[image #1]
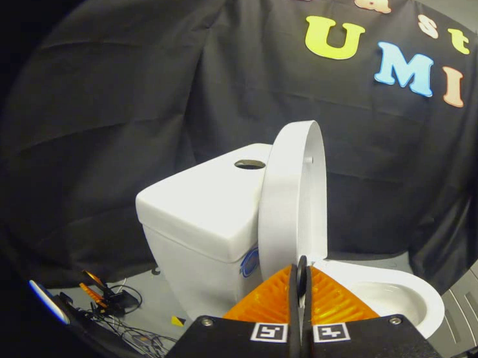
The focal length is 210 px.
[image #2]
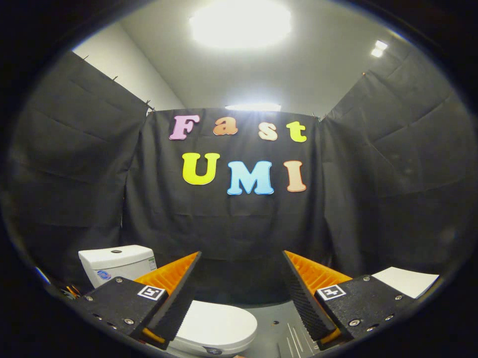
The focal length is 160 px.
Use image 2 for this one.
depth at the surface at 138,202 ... 114.3 cm
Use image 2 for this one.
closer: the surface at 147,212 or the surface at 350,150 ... the surface at 350,150
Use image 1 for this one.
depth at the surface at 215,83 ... 93.5 cm
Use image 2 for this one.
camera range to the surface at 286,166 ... 128.3 cm
